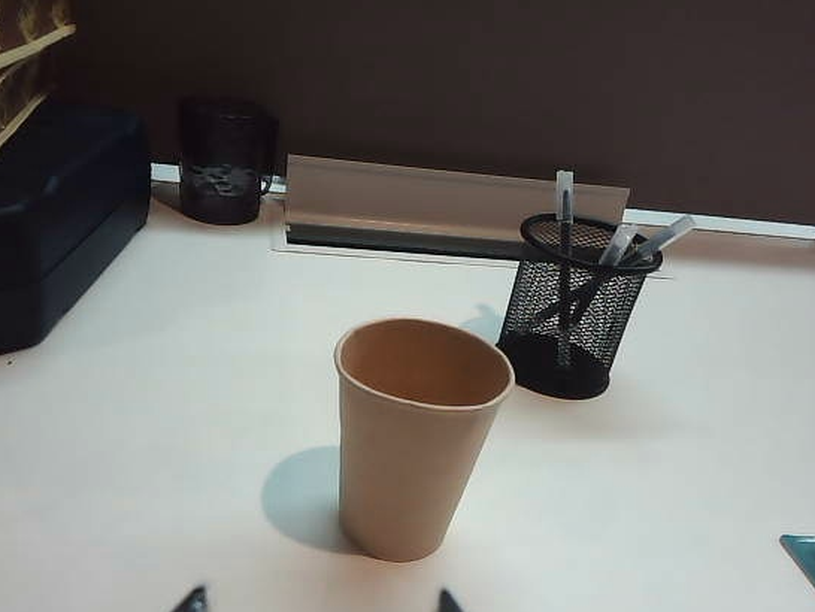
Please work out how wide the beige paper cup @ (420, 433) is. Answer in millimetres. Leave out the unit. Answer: 61
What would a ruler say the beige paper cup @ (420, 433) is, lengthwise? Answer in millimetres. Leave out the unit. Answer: 110
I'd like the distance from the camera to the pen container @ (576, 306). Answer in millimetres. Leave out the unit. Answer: 423
